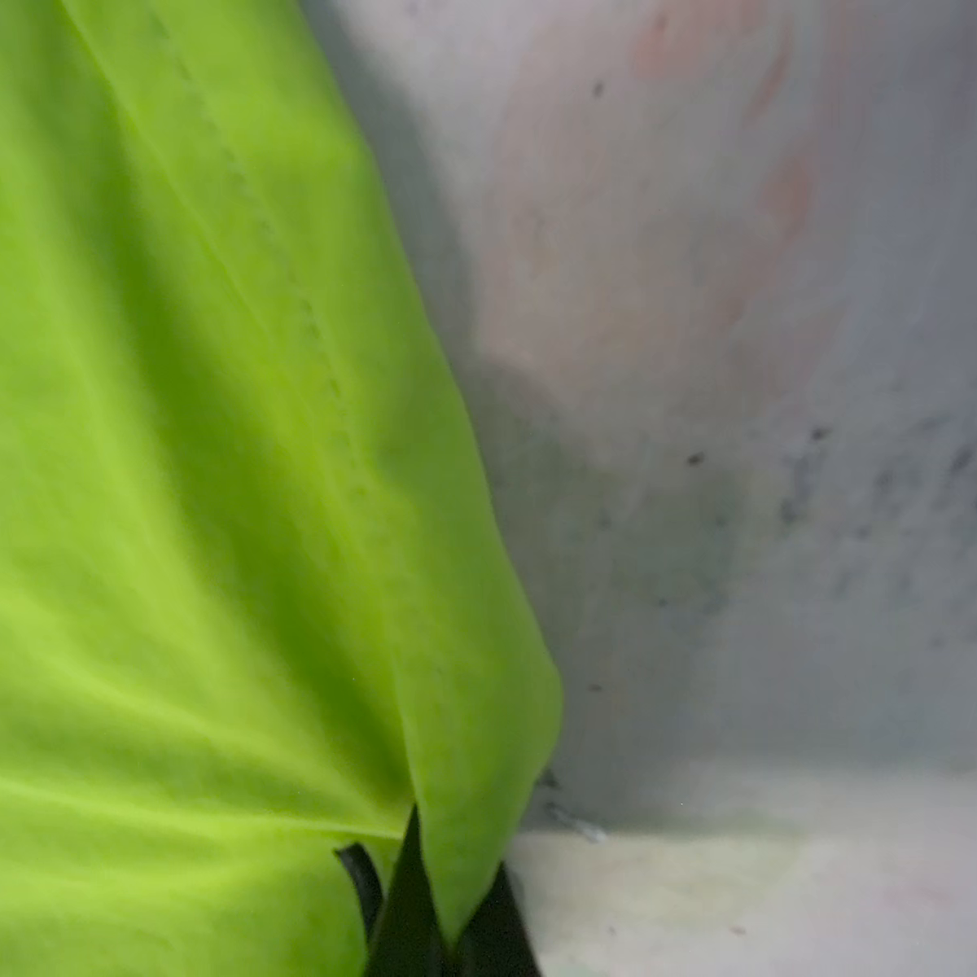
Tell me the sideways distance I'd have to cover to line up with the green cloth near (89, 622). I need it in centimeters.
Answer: 5cm to the left
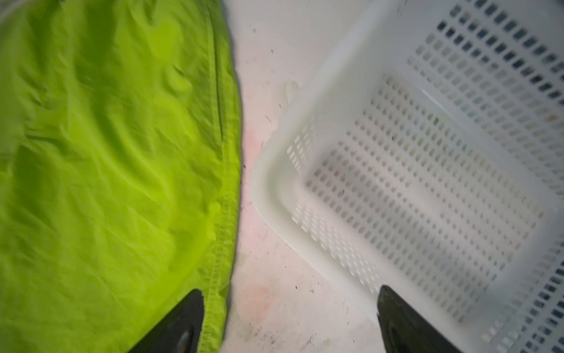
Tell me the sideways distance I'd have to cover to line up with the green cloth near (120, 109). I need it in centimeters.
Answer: 20cm to the left
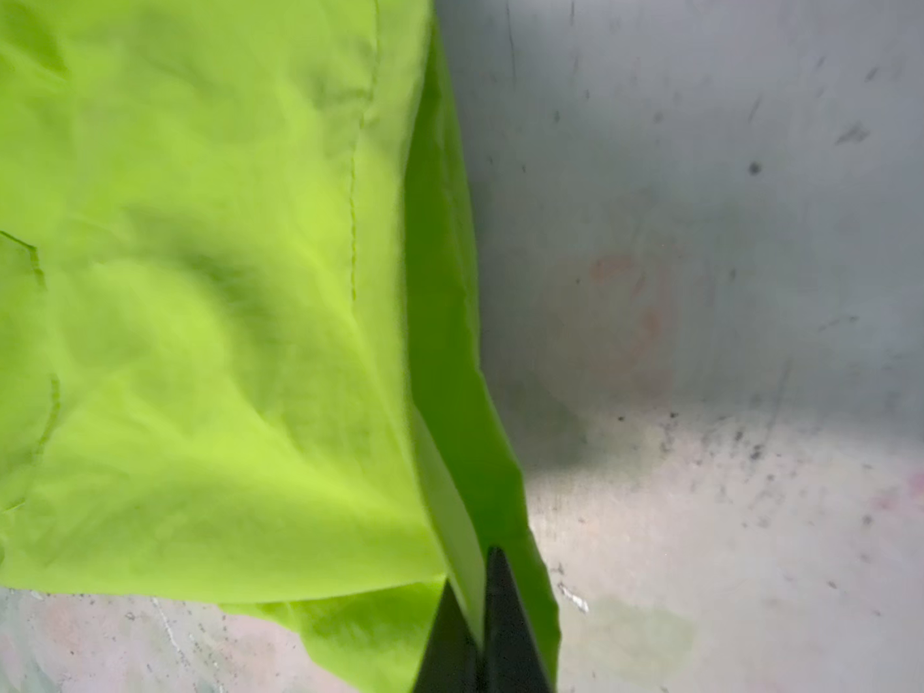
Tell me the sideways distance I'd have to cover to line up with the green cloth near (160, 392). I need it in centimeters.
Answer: 11cm to the left
